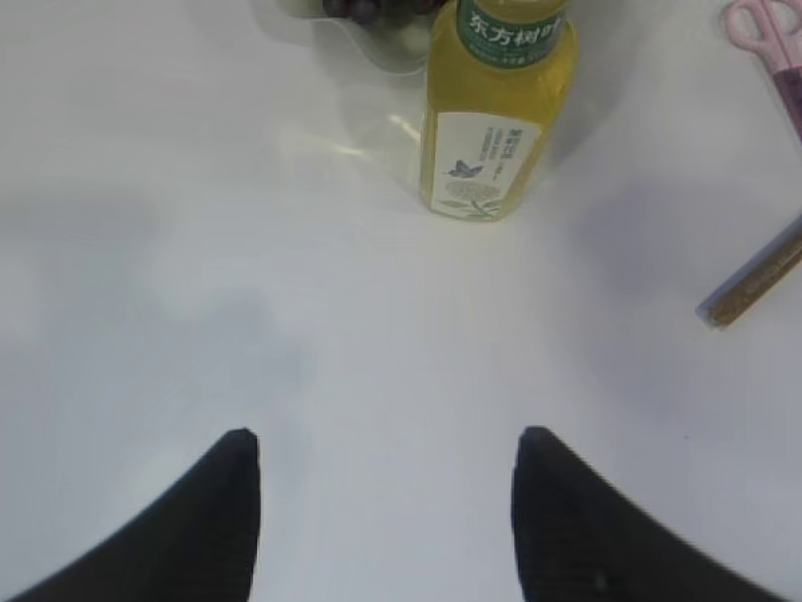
Along the direction of approach, how far does the bottle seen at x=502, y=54 lie ahead of the tips? Answer: Approx. 0.155 metres.
Determine the axial distance between the fingertips and the pink scissors. Answer: I'd say 0.329 metres.
Side offset from my fingertips to the pink scissors? Answer: From here, 0.239 metres to the right.
wrist cam says up or down from the gripper axis for the pink scissors? Answer: Move the hand up.
What move in the plane at right angles to the fingers makes the tool tip face the bottle head-on? Answer: 0.043 metres to the right and 0.070 metres up in the gripper's frame.
